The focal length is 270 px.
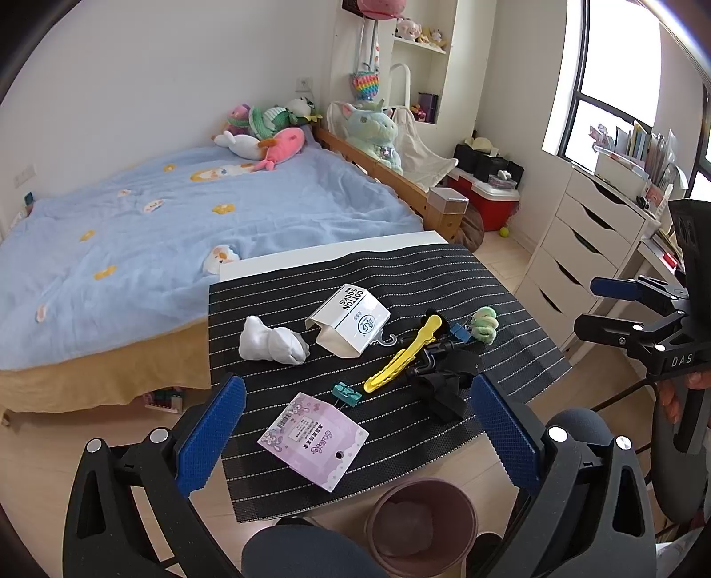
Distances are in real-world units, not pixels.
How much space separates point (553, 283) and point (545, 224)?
71.2cm

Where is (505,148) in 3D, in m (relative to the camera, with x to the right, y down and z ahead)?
(0.963, -1.004, 1.399)

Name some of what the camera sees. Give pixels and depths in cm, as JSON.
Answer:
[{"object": "crumpled white tissue", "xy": [272, 342], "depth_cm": 24.9}, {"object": "teal binder clip", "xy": [345, 393], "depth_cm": 24.4}, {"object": "pink paper tag", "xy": [313, 440], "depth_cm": 19.8}]

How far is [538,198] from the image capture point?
4.352ft

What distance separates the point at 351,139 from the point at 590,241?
107.3 centimetres

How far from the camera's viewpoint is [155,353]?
1.407 feet

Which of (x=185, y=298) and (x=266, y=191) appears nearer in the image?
(x=185, y=298)

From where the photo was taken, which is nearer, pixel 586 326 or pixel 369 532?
pixel 586 326

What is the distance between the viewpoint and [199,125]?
1.008m

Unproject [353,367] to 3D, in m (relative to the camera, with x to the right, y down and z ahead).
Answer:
(-0.006, 0.069, 0.278)

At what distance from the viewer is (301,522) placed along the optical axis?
456 mm

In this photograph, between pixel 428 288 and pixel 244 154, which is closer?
pixel 428 288

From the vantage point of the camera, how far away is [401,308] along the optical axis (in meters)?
0.342

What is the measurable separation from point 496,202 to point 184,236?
1.566 metres

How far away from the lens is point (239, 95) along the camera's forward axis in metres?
0.995

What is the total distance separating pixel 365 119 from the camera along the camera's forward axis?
99.5 cm

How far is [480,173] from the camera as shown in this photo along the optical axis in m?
1.399

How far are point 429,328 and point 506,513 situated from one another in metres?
0.696
